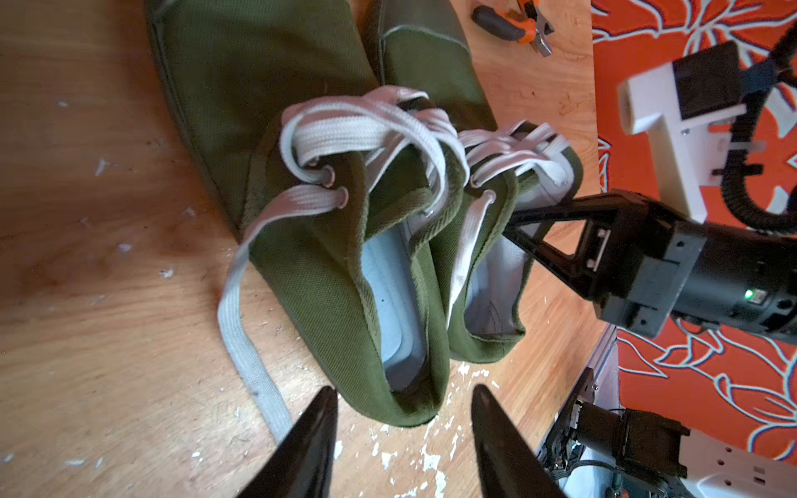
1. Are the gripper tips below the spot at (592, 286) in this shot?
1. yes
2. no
1. yes
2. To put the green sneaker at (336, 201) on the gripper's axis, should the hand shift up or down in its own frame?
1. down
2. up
2. up
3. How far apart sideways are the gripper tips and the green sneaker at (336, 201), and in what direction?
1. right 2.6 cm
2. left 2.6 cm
2. left 2.6 cm
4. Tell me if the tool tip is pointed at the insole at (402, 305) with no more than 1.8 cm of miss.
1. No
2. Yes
1. No
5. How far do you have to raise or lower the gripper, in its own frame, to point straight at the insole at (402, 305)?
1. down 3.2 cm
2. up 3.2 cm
1. down 3.2 cm
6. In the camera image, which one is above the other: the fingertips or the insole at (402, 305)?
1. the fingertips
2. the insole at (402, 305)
2. the insole at (402, 305)
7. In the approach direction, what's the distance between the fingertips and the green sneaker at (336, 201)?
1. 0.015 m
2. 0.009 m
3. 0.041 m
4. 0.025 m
3. 0.041 m
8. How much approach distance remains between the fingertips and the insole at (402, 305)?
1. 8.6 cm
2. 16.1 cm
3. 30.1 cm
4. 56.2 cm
1. 8.6 cm
